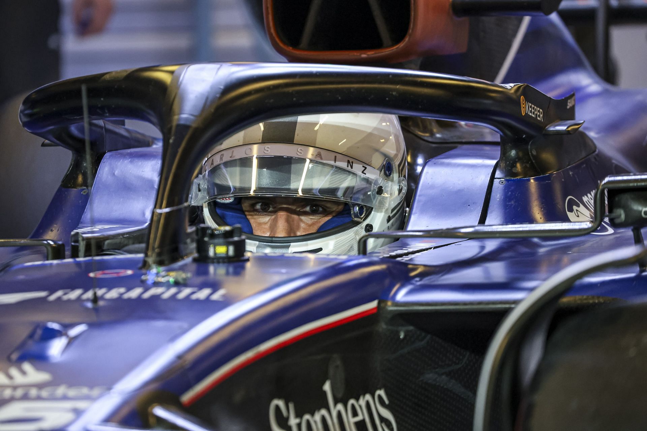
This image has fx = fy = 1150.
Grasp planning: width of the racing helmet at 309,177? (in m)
0.2 m.
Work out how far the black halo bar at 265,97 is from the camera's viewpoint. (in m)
1.4 m.
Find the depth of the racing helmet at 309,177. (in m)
1.7 m.
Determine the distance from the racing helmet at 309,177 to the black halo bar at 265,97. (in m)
0.3 m.
